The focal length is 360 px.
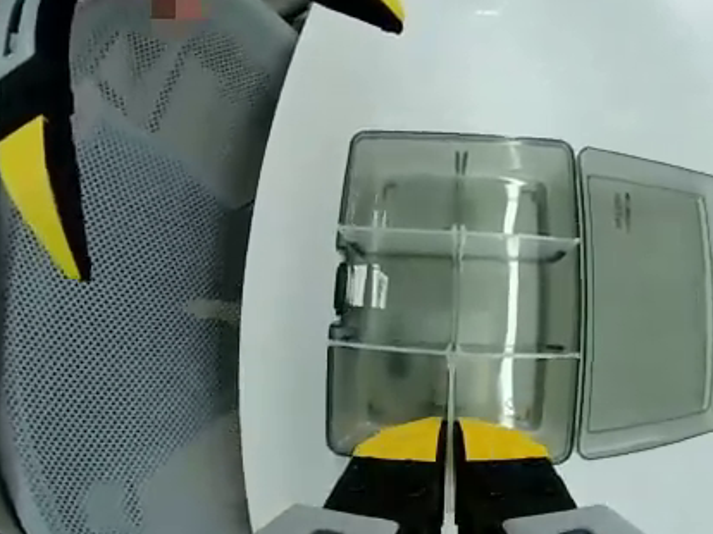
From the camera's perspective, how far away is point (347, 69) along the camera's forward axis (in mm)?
249

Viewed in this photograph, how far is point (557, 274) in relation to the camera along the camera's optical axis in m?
0.172

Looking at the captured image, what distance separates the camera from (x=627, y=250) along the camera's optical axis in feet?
0.519

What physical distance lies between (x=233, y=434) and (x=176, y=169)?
0.648 ft

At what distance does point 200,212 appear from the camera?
250mm

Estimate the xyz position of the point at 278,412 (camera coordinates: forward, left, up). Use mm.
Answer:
(217, 53, -92)

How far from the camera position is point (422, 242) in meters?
0.178

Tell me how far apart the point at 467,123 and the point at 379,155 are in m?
0.072

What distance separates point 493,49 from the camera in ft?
0.733

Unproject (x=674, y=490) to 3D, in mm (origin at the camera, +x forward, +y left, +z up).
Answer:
(138, -201, -159)

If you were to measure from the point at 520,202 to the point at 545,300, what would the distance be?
2.40 inches

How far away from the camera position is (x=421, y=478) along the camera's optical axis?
7.1 cm

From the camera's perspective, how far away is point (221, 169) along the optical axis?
0.260m

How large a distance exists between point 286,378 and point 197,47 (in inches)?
9.49

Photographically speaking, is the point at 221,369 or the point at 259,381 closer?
the point at 259,381

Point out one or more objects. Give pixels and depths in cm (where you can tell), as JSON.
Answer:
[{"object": "white table", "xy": [634, 28], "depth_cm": 19.7}, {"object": "clear plastic box", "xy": [453, 297]}, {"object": "grey mesh chair", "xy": [116, 357]}, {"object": "thin clear divider", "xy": [450, 386]}]

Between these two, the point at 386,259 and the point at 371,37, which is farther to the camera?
the point at 371,37
